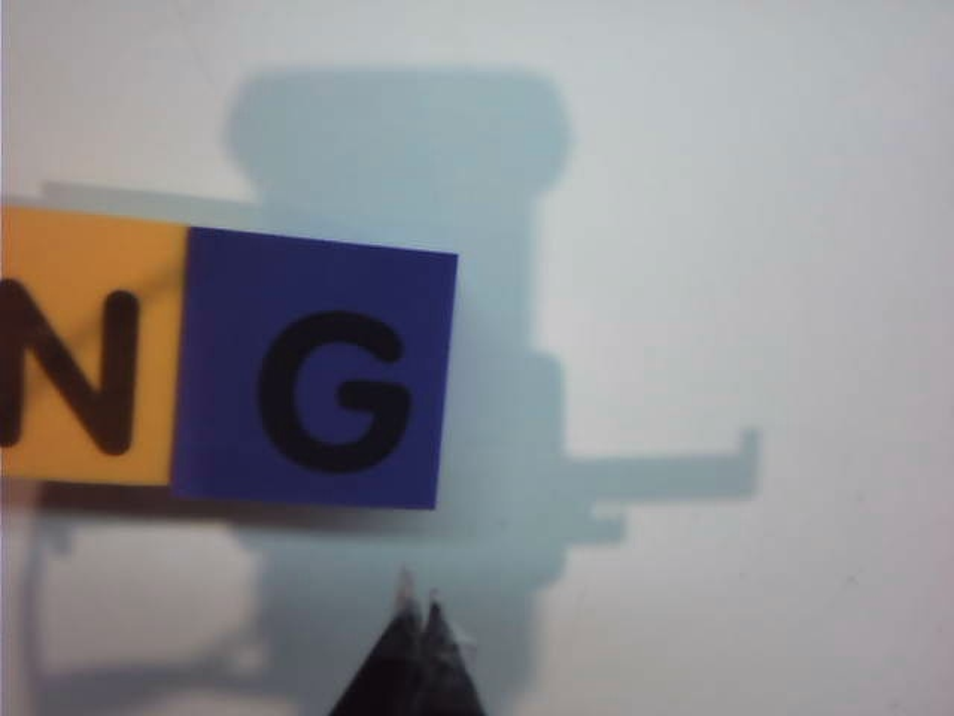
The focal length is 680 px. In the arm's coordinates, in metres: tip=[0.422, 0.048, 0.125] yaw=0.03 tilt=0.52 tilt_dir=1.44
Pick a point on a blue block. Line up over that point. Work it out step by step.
Blue block: pixel (316, 342)
Where the gripper would land: (425, 521)
Gap right in the image ≈ -0.023 m
Gap up in the image ≈ 0.038 m
Image right, in the arm's axes = (cos(yaw), sin(yaw)) = (cos(0.03), sin(0.03)) = (1.000, 0.030)
Image up, in the arm's axes = (-sin(yaw), cos(yaw)) = (-0.030, 1.000)
Move = gap right × image right + gap up × image up = -0.023 × (1.000, 0.030) + 0.038 × (-0.030, 1.000) = (-0.024, 0.037) m
Target = tip + move = (0.422, 0.048) + (-0.024, 0.037) = (0.398, 0.085) m
Distance to move = √((-0.024)² + 0.037²) = 0.044 m
Already lined up (within 0.02 m)? 0.044 ≥ 0.02, so no
